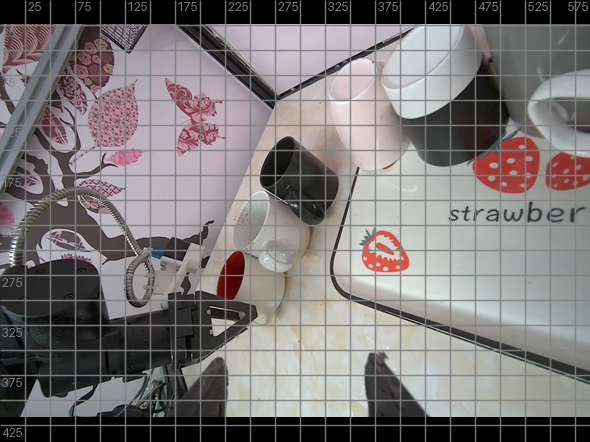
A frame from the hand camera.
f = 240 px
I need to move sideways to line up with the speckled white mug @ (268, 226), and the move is 3.1 cm to the left.
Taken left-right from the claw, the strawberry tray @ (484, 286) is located 15.9 cm to the right.
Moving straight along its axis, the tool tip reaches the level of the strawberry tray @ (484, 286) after 9.6 cm.
